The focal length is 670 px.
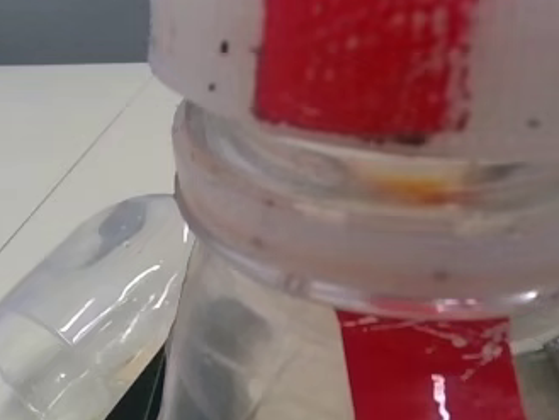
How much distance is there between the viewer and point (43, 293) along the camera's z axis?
0.752 feet

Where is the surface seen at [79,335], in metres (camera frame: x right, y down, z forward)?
(-0.066, 0.042, 0.223)

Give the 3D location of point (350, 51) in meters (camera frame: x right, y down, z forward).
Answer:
(0.007, -0.016, 0.068)

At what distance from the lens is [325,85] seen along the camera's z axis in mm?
71

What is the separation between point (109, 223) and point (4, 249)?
13.5cm

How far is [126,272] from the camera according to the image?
0.801 feet

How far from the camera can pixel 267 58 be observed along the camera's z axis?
7.4 cm

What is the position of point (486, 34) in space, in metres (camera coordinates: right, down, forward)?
(0.021, -0.017, 0.066)

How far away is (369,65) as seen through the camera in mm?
69

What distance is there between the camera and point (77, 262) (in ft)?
0.80

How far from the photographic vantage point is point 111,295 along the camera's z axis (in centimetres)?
23.6

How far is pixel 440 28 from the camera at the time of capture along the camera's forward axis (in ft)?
0.21

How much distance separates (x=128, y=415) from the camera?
72 millimetres
